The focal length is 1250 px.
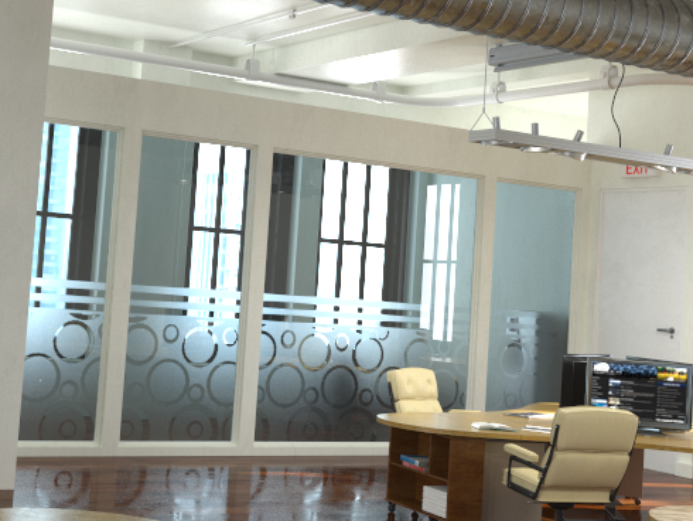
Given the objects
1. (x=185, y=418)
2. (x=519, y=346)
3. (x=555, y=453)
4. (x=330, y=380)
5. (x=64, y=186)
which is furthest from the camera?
(x=519, y=346)

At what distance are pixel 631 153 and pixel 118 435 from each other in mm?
5139

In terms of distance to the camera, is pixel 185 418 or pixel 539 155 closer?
pixel 185 418

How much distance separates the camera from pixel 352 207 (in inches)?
517

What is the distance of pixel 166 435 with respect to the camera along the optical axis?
11.9m

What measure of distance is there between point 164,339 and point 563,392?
3.74 metres

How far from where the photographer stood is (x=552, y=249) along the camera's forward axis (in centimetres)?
1477

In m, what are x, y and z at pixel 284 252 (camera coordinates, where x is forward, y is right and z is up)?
(12.64, -0.63, 0.08)

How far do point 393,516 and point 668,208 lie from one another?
591cm

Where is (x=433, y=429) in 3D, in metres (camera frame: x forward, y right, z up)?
(9.20, 0.60, -1.20)

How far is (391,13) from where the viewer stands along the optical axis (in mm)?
7482

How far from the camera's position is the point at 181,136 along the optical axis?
38.9ft

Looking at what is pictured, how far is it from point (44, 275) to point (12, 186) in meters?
2.00

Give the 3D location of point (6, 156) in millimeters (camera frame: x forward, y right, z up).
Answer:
(9227, -2567, 779)

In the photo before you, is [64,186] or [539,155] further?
[539,155]

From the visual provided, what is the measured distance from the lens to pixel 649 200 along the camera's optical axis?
14.3 metres

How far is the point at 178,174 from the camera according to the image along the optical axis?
1191 cm

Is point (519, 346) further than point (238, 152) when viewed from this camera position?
Yes

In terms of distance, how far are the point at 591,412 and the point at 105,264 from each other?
15.9ft

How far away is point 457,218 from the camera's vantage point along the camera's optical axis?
13.9 m

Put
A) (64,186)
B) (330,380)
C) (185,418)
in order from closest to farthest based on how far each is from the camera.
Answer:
(64,186) < (185,418) < (330,380)

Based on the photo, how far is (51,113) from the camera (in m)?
11.0

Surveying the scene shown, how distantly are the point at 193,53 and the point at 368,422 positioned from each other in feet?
16.5
